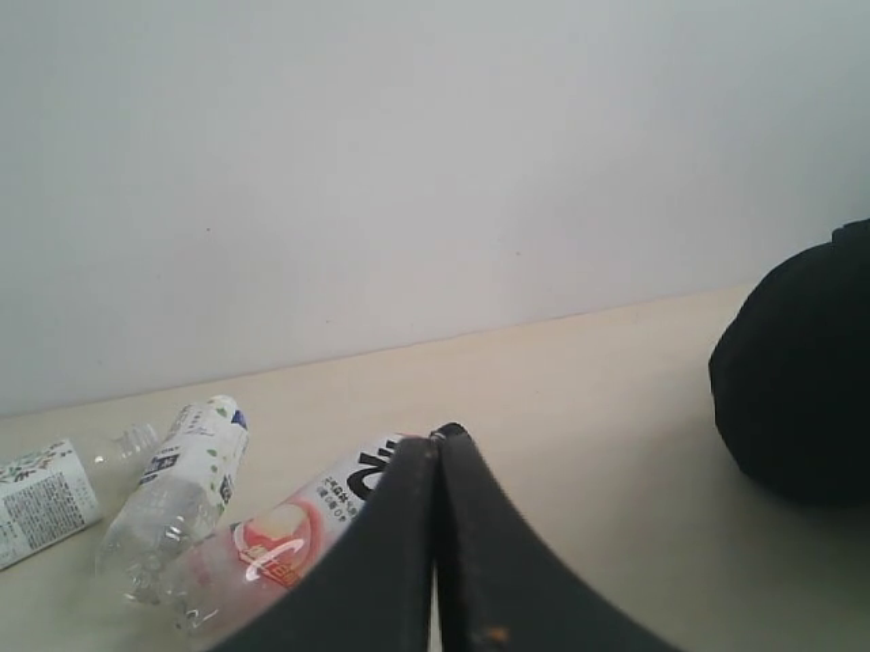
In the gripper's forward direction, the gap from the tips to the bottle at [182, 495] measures 25.1 cm.
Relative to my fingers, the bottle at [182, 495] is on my left.
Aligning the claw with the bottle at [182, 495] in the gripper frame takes 15.4 cm left and 18.7 cm down.
